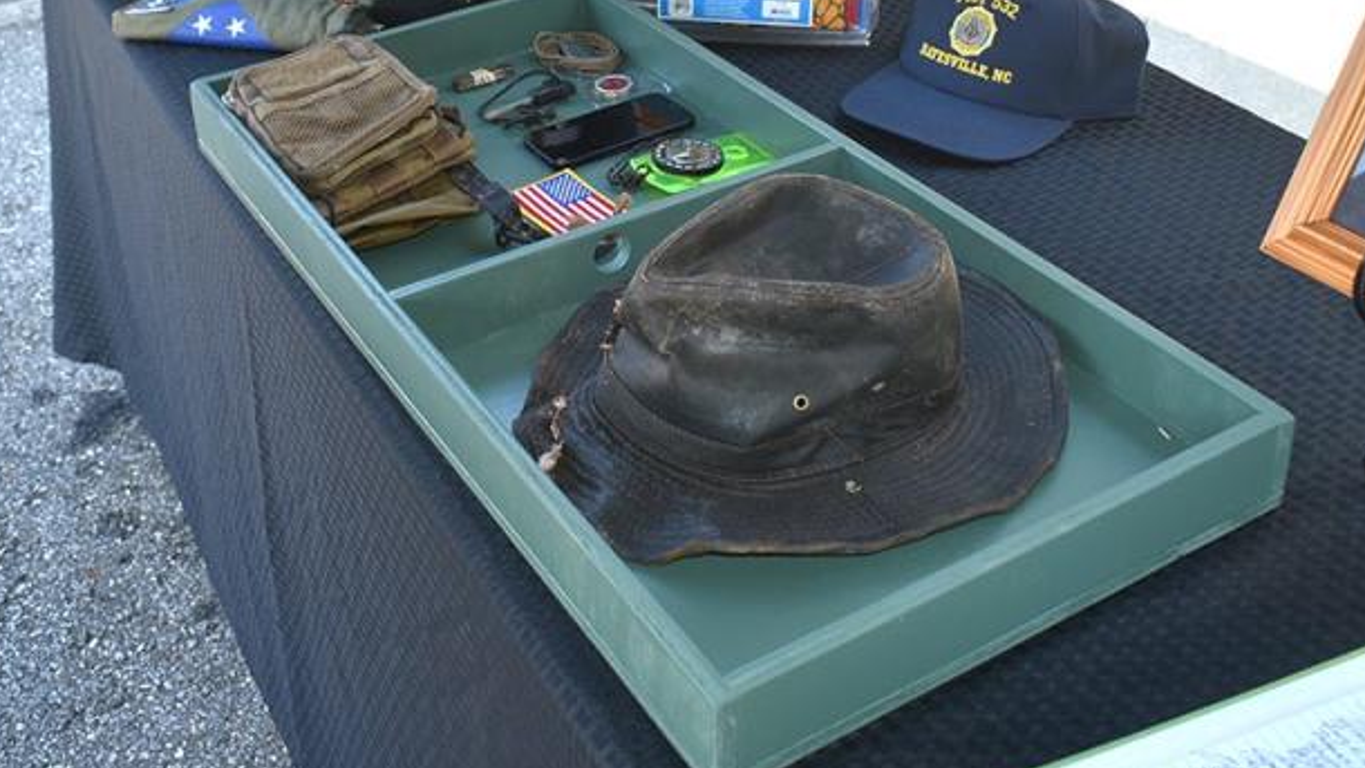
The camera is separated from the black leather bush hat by 1.08 m.
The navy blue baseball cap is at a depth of 1.49 m.
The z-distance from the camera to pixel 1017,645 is 1.05 m.
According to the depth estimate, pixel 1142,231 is 1.37 m from the camera.
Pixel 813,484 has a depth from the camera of 1.10 m.
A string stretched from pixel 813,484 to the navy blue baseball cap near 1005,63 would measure 0.50 m.
